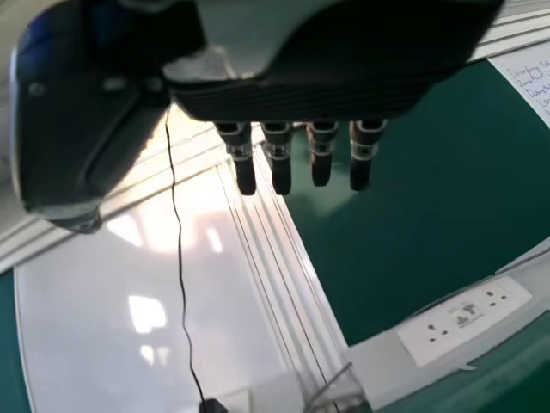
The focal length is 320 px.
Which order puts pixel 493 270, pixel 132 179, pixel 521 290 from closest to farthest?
pixel 521 290, pixel 493 270, pixel 132 179

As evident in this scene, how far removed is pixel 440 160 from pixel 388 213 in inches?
6.64

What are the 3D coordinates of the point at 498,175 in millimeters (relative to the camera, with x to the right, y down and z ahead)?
(433, -68, 604)

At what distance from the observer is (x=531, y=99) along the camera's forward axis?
0.669m

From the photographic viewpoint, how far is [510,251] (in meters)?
0.534

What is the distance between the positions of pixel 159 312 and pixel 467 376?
0.570 m

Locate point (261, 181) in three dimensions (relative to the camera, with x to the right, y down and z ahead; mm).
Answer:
(-70, -55, 705)

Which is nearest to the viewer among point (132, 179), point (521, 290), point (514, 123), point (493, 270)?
point (521, 290)

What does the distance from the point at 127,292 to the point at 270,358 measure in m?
0.343

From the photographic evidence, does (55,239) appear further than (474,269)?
Yes

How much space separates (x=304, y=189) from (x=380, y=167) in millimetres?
165

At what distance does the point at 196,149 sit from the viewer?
760 millimetres

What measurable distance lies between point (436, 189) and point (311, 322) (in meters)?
0.358

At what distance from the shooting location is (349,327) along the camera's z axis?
550 mm

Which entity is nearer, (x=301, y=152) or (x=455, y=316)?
(x=455, y=316)

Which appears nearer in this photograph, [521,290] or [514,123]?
[521,290]

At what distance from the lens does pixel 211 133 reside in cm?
77.4

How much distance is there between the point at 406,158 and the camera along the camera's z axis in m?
0.656

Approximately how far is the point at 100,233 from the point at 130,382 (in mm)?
360

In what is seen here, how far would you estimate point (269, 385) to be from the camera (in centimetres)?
50.7

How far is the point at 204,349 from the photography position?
572 mm

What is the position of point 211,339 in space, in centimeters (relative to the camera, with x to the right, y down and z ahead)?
(-15.6, 25.3, 57.9)

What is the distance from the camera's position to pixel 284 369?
0.540m
